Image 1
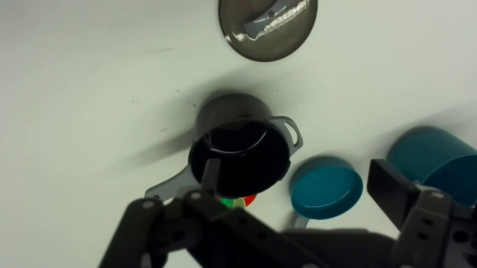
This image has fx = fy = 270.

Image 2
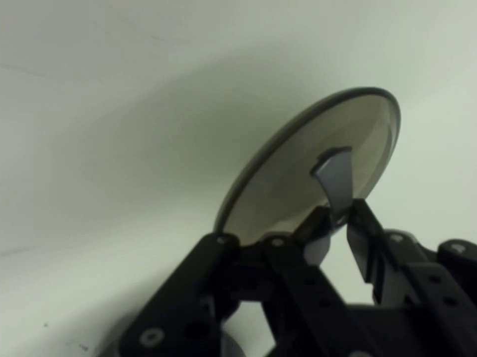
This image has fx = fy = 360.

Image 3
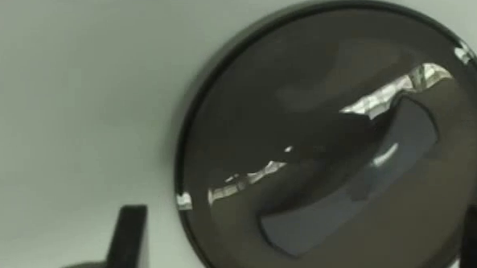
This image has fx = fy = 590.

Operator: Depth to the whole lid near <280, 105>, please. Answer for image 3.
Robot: Around 20.0 cm.
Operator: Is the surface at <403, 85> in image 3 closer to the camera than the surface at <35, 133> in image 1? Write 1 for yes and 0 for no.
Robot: 1
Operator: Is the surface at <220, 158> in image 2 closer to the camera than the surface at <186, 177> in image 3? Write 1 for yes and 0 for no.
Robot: 0
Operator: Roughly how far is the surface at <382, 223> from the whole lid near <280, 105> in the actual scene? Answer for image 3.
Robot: Around 5.8 cm.
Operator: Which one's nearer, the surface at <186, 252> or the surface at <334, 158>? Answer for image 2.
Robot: The surface at <334, 158>.
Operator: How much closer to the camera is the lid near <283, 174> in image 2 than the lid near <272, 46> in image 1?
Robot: 18.5 cm.
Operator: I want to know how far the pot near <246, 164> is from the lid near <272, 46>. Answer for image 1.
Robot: Around 15.9 cm.
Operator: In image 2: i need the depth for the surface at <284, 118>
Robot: Around 23.3 cm.
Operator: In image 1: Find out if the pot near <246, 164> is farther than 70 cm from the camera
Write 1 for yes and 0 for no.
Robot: 0
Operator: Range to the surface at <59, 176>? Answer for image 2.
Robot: Around 22.3 cm.
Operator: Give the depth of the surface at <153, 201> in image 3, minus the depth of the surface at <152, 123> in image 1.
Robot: -16.9 cm.
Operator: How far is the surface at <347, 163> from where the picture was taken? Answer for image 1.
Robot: Around 43.0 cm.
